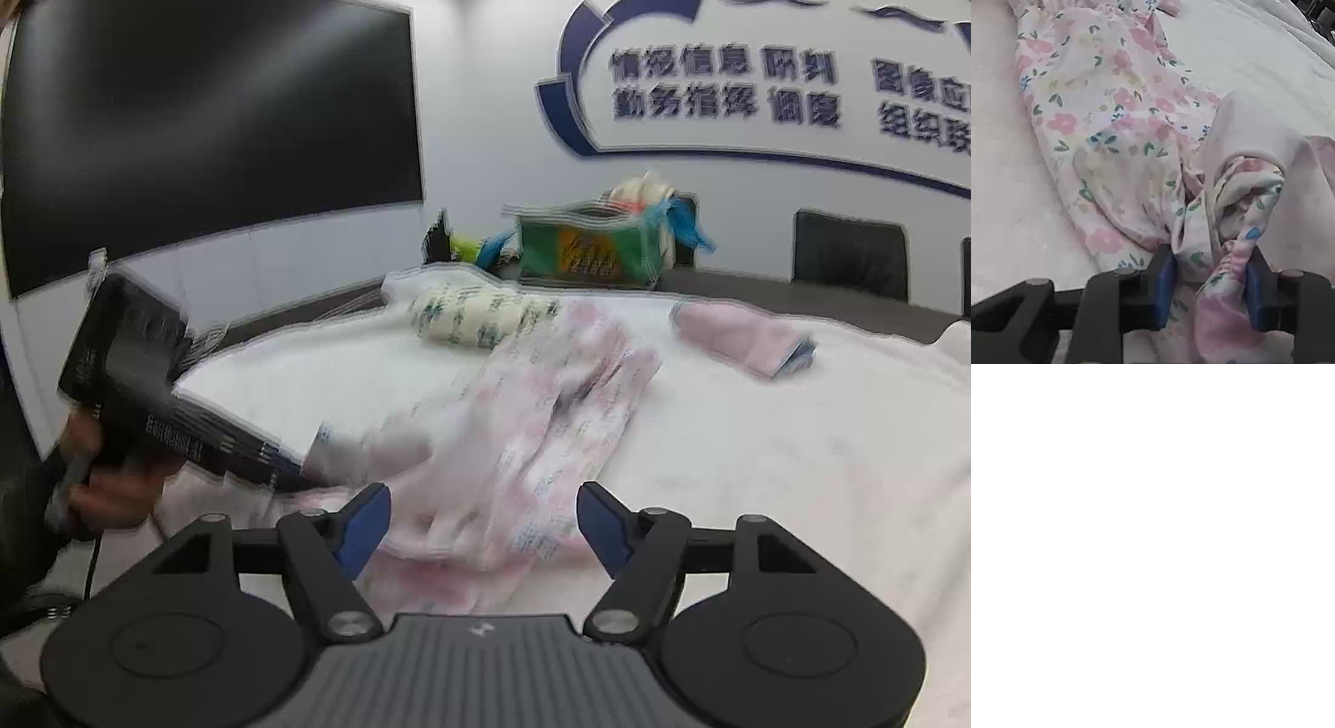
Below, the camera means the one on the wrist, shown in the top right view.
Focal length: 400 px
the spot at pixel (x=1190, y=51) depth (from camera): 397 mm.
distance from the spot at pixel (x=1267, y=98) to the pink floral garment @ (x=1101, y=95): 234 mm.
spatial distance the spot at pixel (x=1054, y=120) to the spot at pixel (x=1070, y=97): 19 mm.
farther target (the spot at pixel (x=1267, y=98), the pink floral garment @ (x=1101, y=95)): The spot at pixel (x=1267, y=98).
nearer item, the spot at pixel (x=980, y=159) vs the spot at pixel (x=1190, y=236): The spot at pixel (x=1190, y=236).
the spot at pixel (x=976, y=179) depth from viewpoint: 160 mm.
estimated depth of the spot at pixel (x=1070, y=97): 200 mm.
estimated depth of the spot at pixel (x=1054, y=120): 187 mm.
